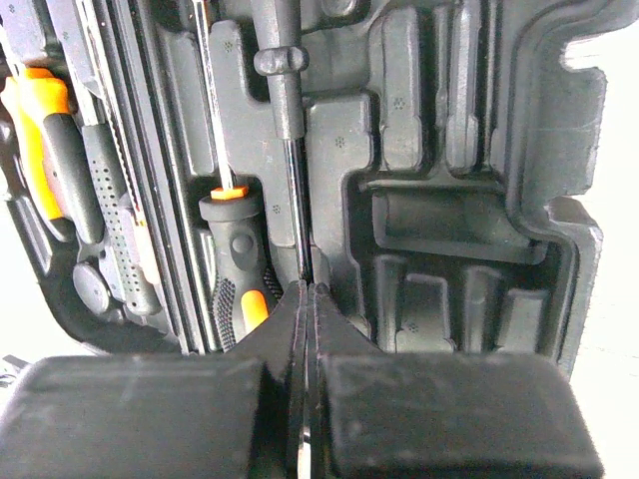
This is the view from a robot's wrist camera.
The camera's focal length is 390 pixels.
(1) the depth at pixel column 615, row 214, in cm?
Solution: approximately 11.2 cm
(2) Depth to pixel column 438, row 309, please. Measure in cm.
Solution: approximately 12.5 cm
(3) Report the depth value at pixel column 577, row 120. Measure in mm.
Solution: approximately 82 mm
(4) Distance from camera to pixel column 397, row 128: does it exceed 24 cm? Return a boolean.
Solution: false
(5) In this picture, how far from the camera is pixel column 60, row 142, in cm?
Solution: approximately 19.9 cm
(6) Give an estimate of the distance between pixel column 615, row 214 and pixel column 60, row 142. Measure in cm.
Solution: approximately 23.8 cm
